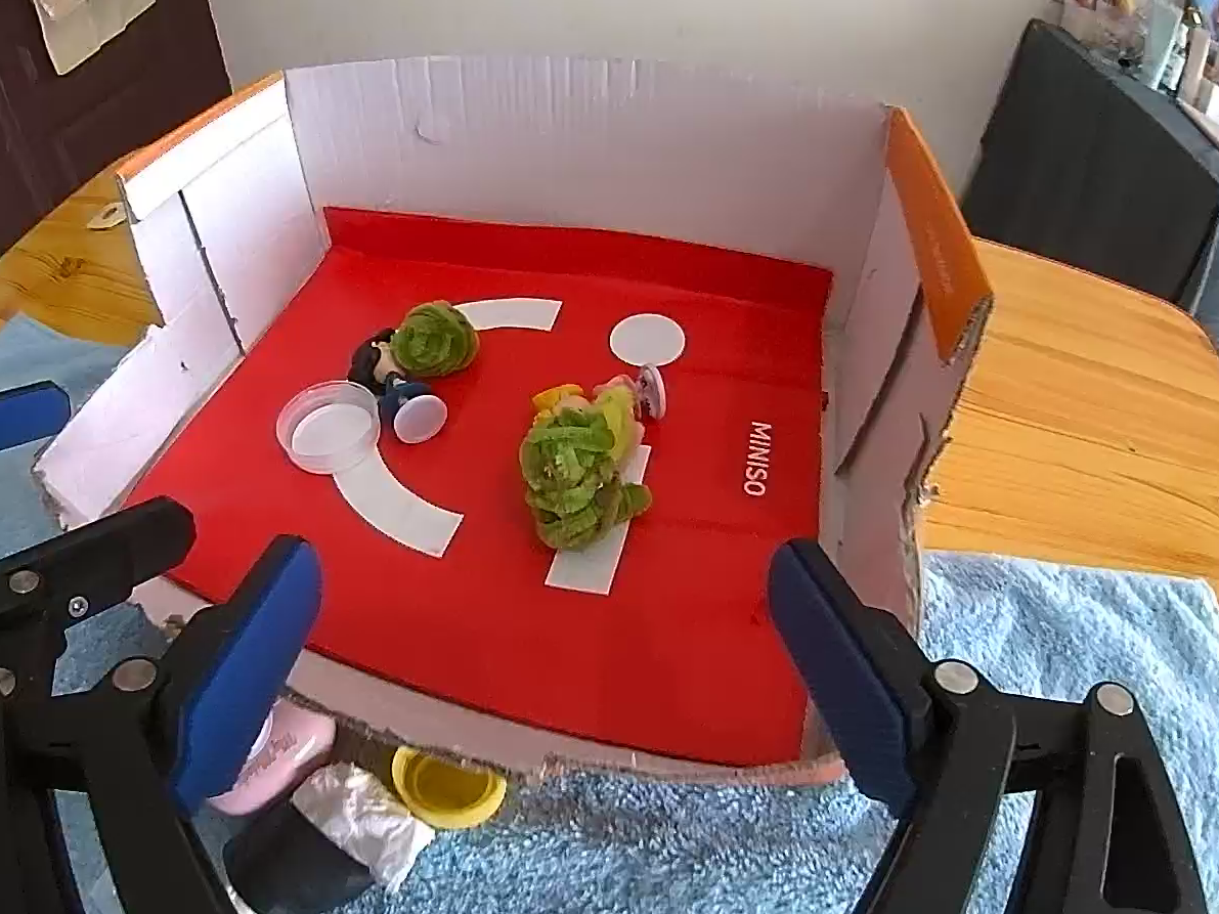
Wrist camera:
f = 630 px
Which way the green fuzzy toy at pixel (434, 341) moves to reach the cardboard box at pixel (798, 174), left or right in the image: right.
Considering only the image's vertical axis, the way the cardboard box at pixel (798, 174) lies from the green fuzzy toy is up.
